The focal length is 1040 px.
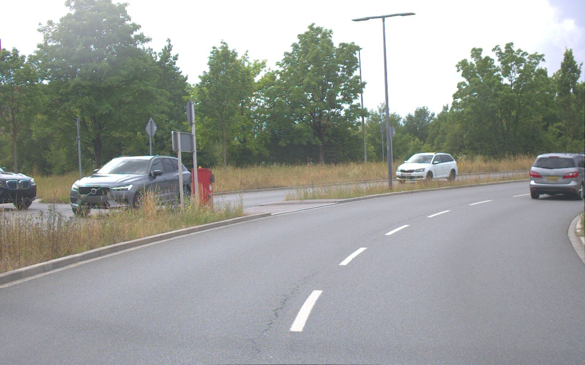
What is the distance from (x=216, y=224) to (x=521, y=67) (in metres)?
55.1

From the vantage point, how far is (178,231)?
67.0 ft

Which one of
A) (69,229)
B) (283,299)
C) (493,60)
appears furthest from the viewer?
(493,60)

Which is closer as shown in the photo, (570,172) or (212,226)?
(212,226)

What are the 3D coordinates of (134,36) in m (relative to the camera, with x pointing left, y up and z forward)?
(9.31, 8.45, 62.47)

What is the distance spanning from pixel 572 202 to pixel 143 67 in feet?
112

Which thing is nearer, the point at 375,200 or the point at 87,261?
the point at 87,261

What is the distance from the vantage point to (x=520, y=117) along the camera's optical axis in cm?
7403

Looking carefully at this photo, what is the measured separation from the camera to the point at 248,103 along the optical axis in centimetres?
6056

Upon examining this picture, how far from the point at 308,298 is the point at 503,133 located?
6506 cm

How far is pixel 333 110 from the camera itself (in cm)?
6888

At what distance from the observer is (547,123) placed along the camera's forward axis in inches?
3019

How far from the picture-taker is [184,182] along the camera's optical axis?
24.7m

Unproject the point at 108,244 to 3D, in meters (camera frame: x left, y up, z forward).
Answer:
(3.02, -1.08, 17.28)

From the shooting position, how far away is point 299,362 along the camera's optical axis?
8.02 m

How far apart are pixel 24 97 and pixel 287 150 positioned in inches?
833

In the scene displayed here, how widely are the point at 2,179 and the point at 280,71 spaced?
43.8m

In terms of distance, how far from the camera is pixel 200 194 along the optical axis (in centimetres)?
2643

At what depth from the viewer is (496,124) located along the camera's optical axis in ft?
249

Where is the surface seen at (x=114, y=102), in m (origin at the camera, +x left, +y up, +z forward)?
(10.33, 4.43, 61.31)

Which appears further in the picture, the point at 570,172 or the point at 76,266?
the point at 570,172

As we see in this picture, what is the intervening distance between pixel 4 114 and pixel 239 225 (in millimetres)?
36090

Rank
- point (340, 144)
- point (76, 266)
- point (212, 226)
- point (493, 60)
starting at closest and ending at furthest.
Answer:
point (76, 266) → point (212, 226) → point (340, 144) → point (493, 60)
